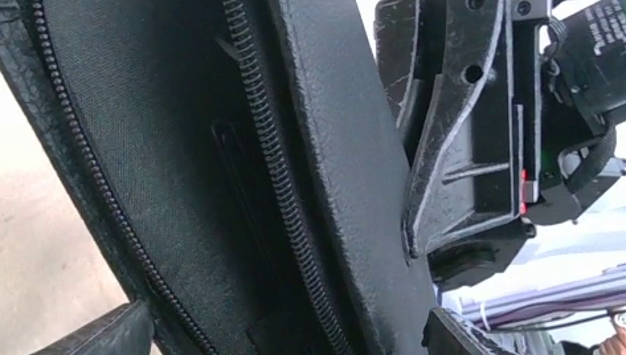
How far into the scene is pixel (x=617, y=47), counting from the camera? Approximately 0.288 meters.
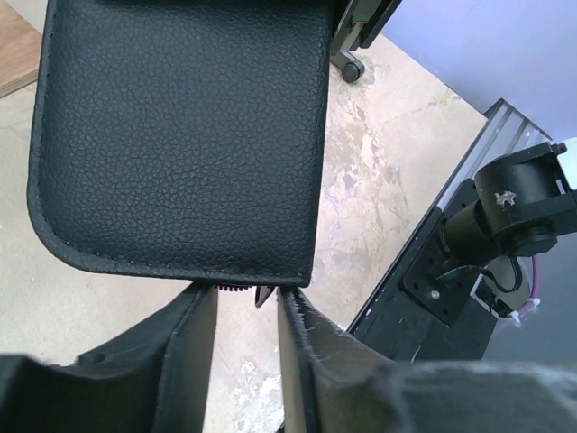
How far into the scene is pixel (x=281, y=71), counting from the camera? Approximately 0.120 meters.
